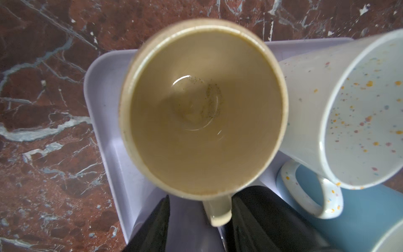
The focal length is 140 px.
- The beige mug near (205, 109) is how far from the camera? (in mm)
- Measured from the camera, the beige mug near (205, 109) is 143 millimetres away.
- How far into the scene is the spot at pixel (50, 101), counting from the camera? (in mm)
- The spot at pixel (50, 101) lies at roughly 133 millimetres from the camera.
- What's the camera depth reading for the spot at pixel (53, 224)? (in mm)
- The z-distance from the camera to the spot at pixel (53, 224) is 159 millimetres.
- what is distance of the spot at pixel (296, 18) to the camera
(in mm)
- The spot at pixel (296, 18) sits 159 millimetres from the camera.
- What's the camera depth reading for the spot at pixel (116, 110)? (in mm)
- From the viewpoint of this photo, the spot at pixel (116, 110) is 141 millimetres away.
- How far away does the spot at pixel (112, 180) sit from the point where this was shot? (in mm)
- Judging by eye, the spot at pixel (112, 180) is 148 millimetres from the camera.
- does the spot at pixel (249, 222) sit further than 30 millimetres away from the lens
- Yep.
